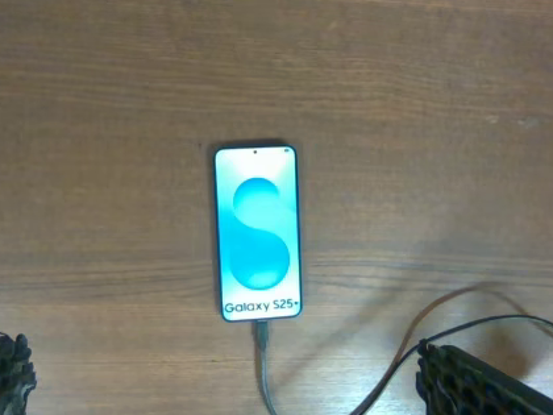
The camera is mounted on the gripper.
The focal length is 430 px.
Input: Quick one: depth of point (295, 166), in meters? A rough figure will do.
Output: 0.39 m.
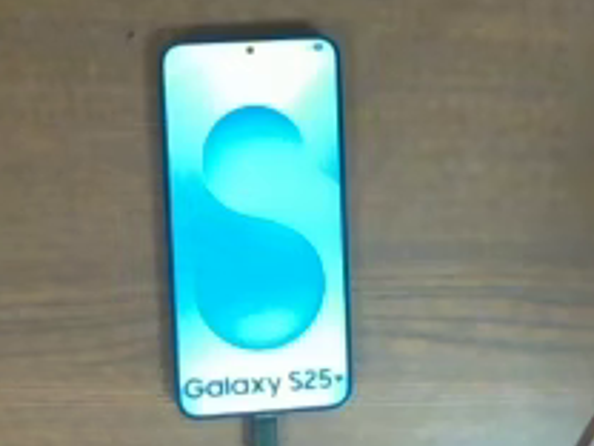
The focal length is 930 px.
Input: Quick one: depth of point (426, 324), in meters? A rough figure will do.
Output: 0.42 m.
